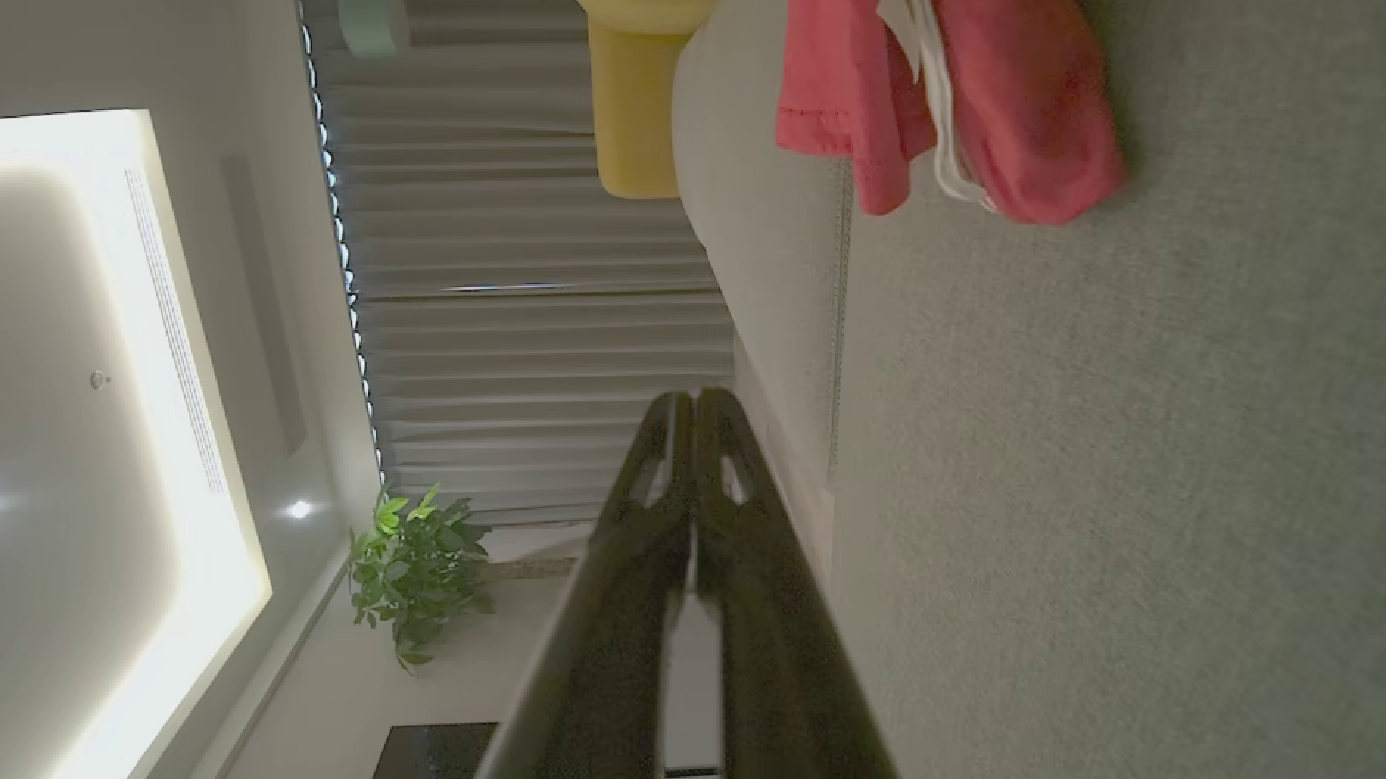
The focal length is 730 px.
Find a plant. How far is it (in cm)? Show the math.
Pixel: (421, 555)
Edges: (376, 515), (454, 616)
Size in pixels = √((454 − 376)² + (616 − 515)²) = 128 px
Real size ≈ 63.4 cm
Depth = focal length × real size ÷ size in pixels = 730 × 63.4 ÷ 128 = 361.6 cm
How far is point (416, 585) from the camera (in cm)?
350.1
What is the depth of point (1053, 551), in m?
0.200
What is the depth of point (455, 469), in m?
4.254
